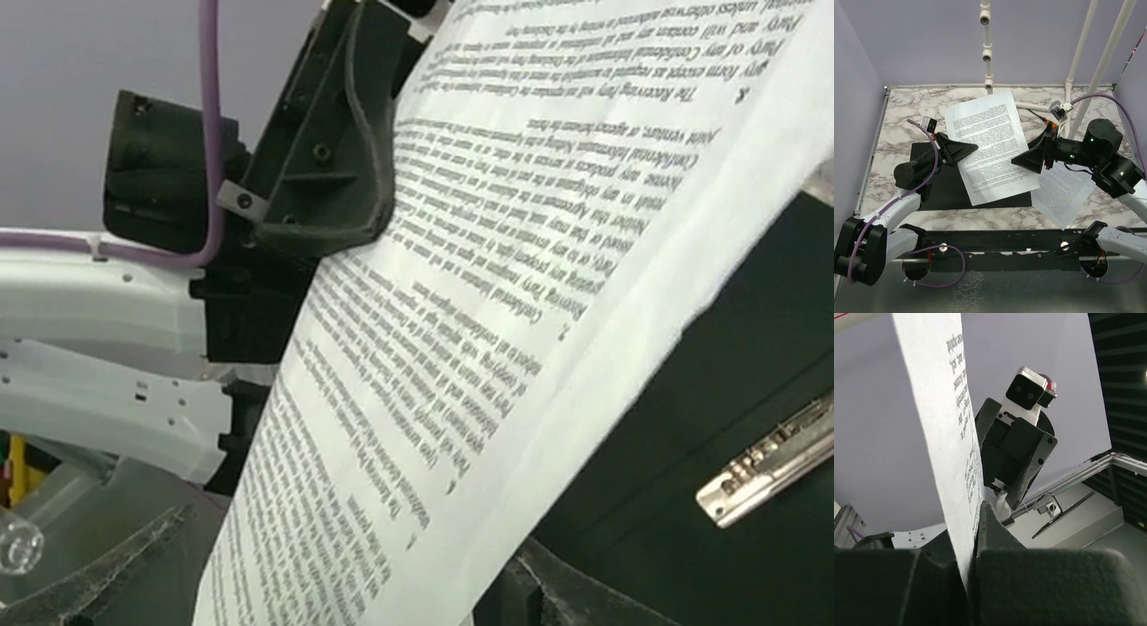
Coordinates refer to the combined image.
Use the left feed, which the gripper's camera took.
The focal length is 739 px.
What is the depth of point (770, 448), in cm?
45.8
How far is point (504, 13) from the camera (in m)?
0.213
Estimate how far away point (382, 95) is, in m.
0.263
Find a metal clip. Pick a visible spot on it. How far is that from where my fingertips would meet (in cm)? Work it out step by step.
Where the fingertips would meet: at (329, 521), depth ≈ 14.9 cm
Metal clip: at (795, 461), depth ≈ 44.5 cm
Forward = object depth − fingertip depth = 44.5 − 14.9 = 29.6 cm
Right of the fingertips ≈ 27.2 cm
Down from the fingertips ≈ 0.3 cm
Straight-line distance = √(forward² + right² + down²) = √(29.6² + 27.2² + 0.3²) = 40.2 cm
